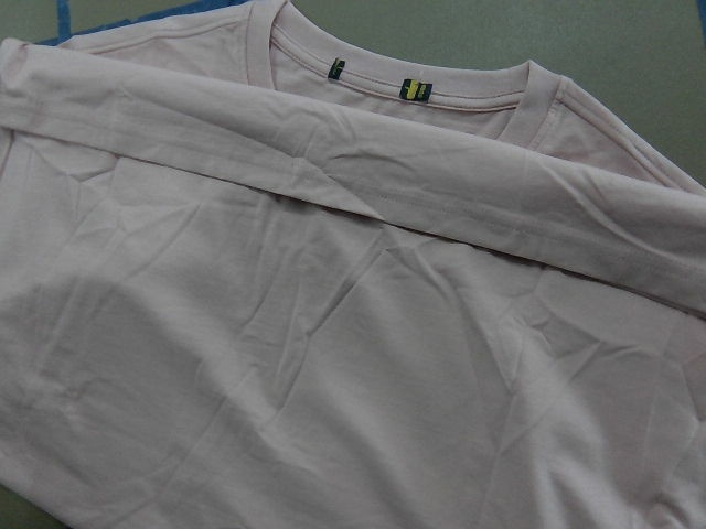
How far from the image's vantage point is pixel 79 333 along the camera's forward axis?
32.0cm

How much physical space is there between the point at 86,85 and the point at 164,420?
226 mm

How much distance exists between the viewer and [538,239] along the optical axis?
0.893 feet

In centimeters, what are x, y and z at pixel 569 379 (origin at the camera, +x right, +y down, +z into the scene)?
(11.0, 6.0, 26.2)

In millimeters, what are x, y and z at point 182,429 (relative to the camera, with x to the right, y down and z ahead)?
(-101, 98, 301)

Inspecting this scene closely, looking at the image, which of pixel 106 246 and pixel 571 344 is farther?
pixel 106 246

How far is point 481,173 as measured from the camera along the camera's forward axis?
282 mm

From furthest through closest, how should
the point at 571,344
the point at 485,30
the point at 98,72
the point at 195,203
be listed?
the point at 98,72, the point at 195,203, the point at 485,30, the point at 571,344

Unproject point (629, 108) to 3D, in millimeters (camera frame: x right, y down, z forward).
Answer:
(146, -82, 271)

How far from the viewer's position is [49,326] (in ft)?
1.060

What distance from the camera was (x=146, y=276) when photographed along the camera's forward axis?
0.317 meters

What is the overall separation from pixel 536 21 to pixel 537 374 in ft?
0.640

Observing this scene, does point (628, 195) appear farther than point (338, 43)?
No

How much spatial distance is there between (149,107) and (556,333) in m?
0.280

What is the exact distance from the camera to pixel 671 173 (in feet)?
0.861

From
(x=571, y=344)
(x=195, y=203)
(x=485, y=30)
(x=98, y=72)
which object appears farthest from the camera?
(x=98, y=72)

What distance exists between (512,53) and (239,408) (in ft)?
0.837

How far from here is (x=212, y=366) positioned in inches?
11.89

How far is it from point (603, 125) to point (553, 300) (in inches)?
3.85

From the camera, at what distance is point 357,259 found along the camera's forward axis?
0.292m

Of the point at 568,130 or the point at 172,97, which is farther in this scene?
the point at 172,97

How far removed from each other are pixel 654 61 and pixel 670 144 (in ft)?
0.153

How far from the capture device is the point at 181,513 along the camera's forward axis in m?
0.296
